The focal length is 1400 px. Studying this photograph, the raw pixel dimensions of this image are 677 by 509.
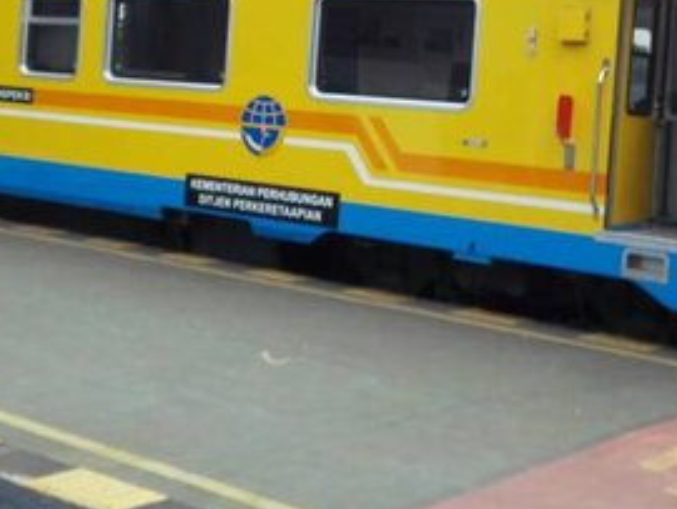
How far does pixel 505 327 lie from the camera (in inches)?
349

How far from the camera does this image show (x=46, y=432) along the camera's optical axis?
586 cm

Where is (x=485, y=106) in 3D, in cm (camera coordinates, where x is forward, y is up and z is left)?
(901, 96, -95)

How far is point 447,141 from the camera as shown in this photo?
9.23 metres

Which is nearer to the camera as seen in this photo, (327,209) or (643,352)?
(643,352)

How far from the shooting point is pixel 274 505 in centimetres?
513

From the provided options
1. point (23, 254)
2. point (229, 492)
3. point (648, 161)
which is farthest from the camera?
point (23, 254)

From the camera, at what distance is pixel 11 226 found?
39.6 ft

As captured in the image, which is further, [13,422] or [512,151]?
[512,151]

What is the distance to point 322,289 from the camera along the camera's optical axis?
9823 mm

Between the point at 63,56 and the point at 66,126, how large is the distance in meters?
0.60

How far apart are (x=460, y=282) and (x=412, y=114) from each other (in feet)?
4.09

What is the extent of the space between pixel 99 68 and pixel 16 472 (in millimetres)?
6659

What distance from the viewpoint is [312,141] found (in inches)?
391

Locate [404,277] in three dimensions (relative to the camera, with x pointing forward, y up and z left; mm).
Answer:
(10182, -156, -477)

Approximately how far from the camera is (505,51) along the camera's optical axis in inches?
351

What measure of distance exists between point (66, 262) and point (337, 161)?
2.17 meters

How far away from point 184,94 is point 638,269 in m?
3.92

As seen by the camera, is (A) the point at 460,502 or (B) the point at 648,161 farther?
(B) the point at 648,161

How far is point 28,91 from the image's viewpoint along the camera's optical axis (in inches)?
468

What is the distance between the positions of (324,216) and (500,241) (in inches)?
56.4

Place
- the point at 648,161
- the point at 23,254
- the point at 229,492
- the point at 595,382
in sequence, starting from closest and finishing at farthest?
the point at 229,492 → the point at 595,382 → the point at 648,161 → the point at 23,254

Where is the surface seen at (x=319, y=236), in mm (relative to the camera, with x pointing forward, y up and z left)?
(10257, 133, 139)
